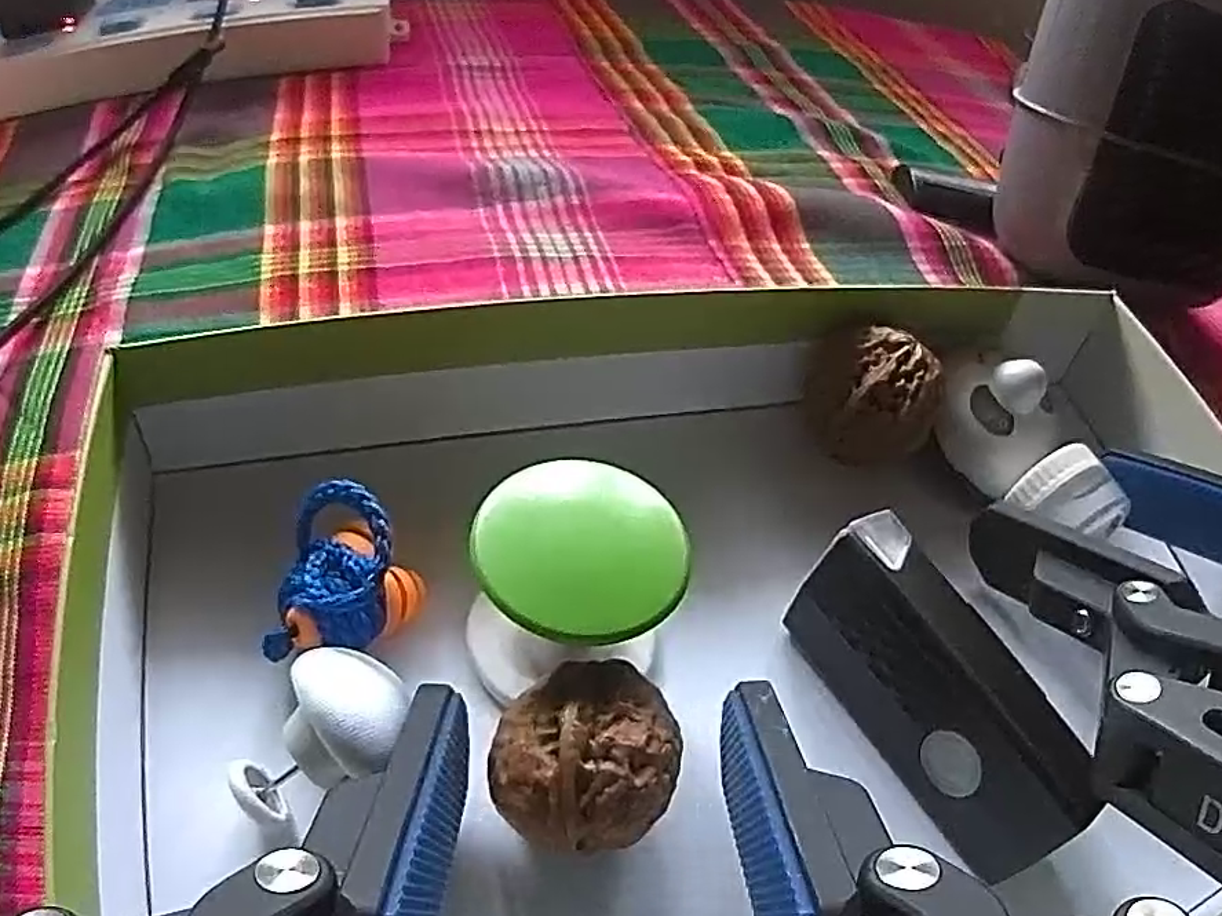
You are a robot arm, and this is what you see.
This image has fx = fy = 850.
Estimate the distance from the camera to the walnut at (580, 770). Reply in plain English.
Answer: 112mm, roughly.
Before I do anything, I need to know how wide the walnut at (580, 770) is. Reply in plain English.
Answer: 27mm
